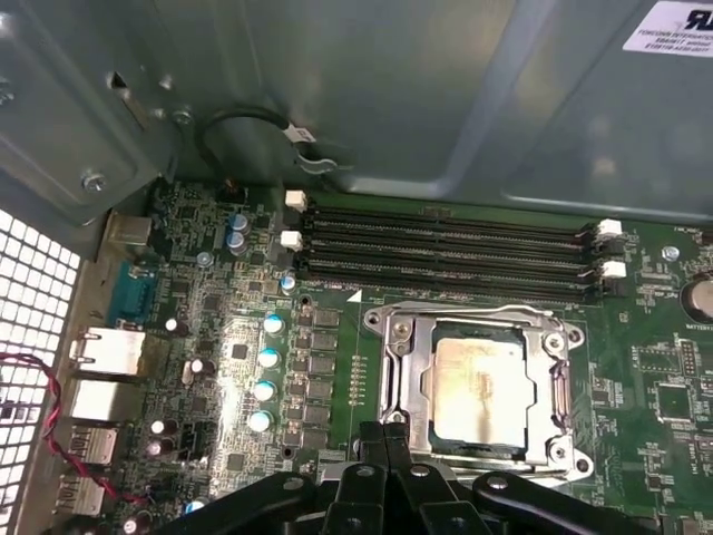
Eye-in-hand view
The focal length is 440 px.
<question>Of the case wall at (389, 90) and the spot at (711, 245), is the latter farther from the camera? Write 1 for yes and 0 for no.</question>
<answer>1</answer>
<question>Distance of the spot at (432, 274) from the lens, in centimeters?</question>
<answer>21.0 centimeters.</answer>
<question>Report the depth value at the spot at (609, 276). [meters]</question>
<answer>0.198 meters.</answer>
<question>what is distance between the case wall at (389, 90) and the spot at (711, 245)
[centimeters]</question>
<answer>18.7 centimeters.</answer>
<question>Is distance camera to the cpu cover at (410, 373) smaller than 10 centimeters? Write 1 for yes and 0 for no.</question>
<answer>0</answer>
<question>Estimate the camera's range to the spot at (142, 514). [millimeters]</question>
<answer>172 millimeters.</answer>
